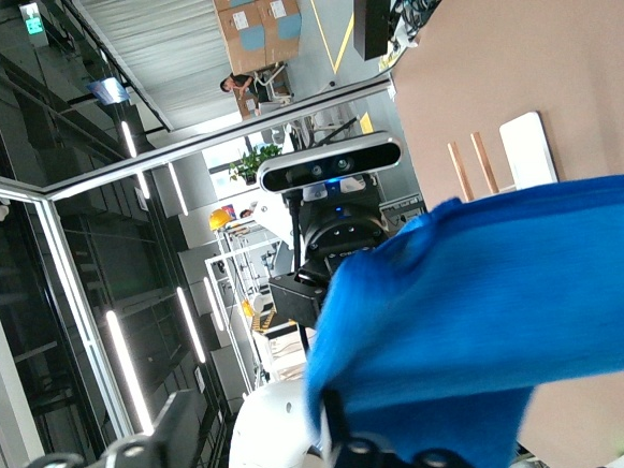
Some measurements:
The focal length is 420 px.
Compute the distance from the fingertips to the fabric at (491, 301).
Approximately 99 millimetres.
